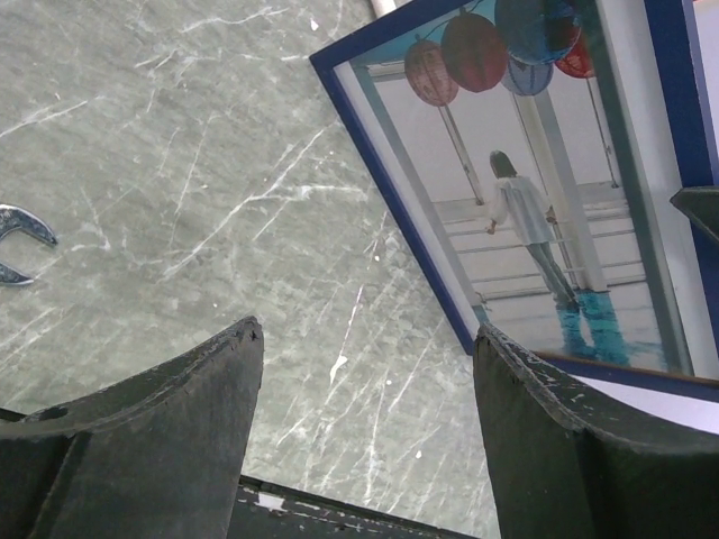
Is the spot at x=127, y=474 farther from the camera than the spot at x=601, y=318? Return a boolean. False
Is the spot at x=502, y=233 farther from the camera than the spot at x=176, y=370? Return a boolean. True
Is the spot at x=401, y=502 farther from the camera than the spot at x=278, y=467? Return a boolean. True
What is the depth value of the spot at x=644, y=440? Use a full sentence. The range from the camera to the spot at x=644, y=440 is 6.1 centimeters.
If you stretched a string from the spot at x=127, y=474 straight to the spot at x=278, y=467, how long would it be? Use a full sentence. Measured in 3D, the distance from the spot at x=127, y=474 to the spot at x=278, y=467 is 39.1 centimeters.
